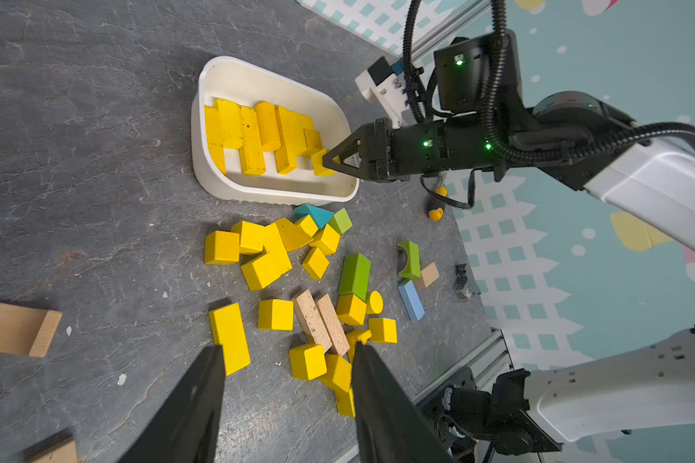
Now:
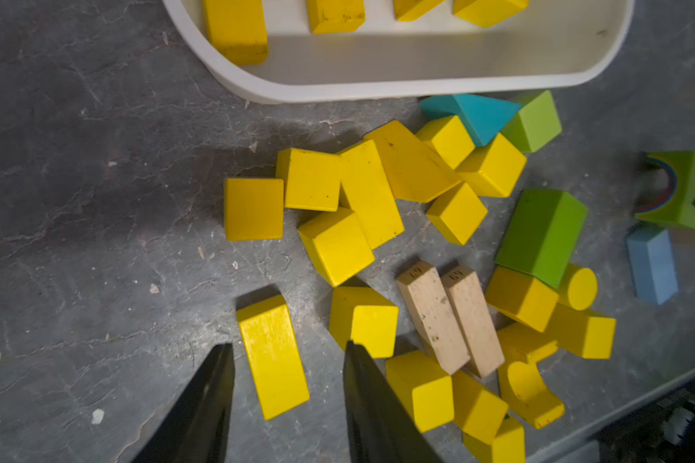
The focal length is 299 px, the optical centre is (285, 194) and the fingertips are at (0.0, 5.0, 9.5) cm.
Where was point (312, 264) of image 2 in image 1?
[248, 286]
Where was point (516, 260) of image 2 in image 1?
[345, 288]
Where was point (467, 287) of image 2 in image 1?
[325, 301]
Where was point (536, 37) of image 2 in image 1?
[333, 185]
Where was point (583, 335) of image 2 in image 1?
[382, 328]
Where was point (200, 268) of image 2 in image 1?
[190, 284]
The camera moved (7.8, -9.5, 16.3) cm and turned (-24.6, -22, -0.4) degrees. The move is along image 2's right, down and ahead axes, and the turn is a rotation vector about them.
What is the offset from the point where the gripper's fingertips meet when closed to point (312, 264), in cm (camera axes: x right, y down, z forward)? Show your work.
Match in image 1: (248, 286)
Lens distortion: small
Corrected for the turn = (248, 286) rotated by (24.6, 22, 0.4) degrees = (366, 154)
Parallax in y = 154 - 264 = -110 px
Pixels from centre = 154 - 194 = -40 px
Depth = (focal length * move down - pixels from centre * move ahead) / parallax = (299 * (-9.5) - (-40) * 16.3) / (-110) = (-2840.5 - (-652)) / (-110) = -2188.5 / (-110) = 19.9 cm
Right of the camera ≈ 1.8 cm
Down from the camera ≈ 4.4 cm
Offset = (right, down, depth) - fingertips = (1.8, 4.4, 19.9) - (0.0, 5.0, 9.5) = (1.8, -0.6, 10.4) cm
Between the fingers? no
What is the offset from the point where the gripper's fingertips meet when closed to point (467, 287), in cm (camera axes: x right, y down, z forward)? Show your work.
Match in image 1: (325, 301)
Lens distortion: small
Corrected for the turn = (325, 301) rotated by (24.6, 22, 0.4) degrees = (450, 172)
Parallax in y = 172 - 287 = -115 px
Pixels from centre = 172 - 194 = -22 px
Depth = (focal length * move down - pixels from centre * move ahead) / parallax = (299 * (-9.5) - (-22) * 16.3) / (-115) = (-2840.5 - (-358.6)) / (-115) = -2481.9 / (-115) = 21.6 cm
Right of the camera ≈ 13.1 cm
Down from the camera ≈ 6.3 cm
Offset = (right, down, depth) - fingertips = (13.1, 6.3, 21.6) - (0.0, 5.0, 9.5) = (13.1, 1.3, 12.1) cm
Between the fingers? no
